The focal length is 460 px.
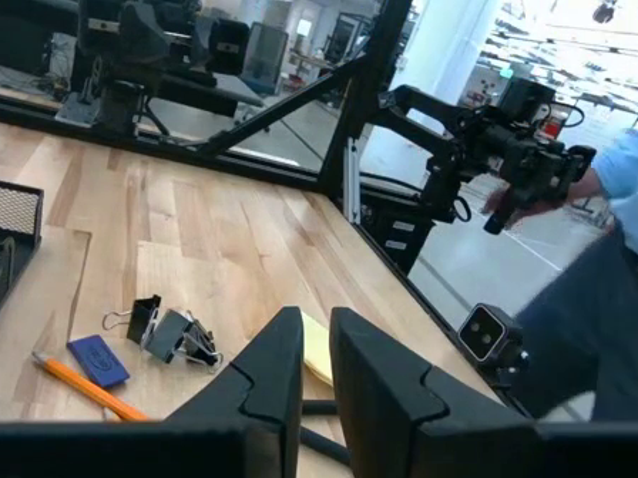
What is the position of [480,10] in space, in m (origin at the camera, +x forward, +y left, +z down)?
(3.545, -1.185, -1.693)

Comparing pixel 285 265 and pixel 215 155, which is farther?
pixel 215 155

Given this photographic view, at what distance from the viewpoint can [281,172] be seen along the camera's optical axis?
780mm

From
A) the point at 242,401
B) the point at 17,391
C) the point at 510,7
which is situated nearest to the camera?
the point at 242,401

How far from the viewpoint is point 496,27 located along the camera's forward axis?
3.609 metres

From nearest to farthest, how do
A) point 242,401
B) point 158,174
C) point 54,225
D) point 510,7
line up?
point 242,401 → point 54,225 → point 158,174 → point 510,7

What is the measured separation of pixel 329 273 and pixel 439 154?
41.8cm

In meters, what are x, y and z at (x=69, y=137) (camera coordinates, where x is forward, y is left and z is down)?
(0.648, 0.369, -0.150)

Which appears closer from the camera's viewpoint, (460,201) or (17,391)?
(17,391)

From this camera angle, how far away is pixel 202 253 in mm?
479

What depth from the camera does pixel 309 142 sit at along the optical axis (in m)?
0.823

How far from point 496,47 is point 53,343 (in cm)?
399.2

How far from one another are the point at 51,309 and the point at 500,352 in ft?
1.276

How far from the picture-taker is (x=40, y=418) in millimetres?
242

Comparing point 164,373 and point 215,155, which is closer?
point 164,373

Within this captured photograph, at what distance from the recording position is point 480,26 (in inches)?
141.51

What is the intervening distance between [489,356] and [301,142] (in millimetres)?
508

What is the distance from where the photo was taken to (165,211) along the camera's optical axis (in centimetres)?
54.0

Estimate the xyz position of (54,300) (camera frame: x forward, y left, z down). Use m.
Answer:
(0.335, 0.203, 0.048)

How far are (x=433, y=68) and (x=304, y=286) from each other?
360.1 cm

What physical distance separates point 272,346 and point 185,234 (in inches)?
17.64

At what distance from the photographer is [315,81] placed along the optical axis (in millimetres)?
752

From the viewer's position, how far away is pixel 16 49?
3.055 m
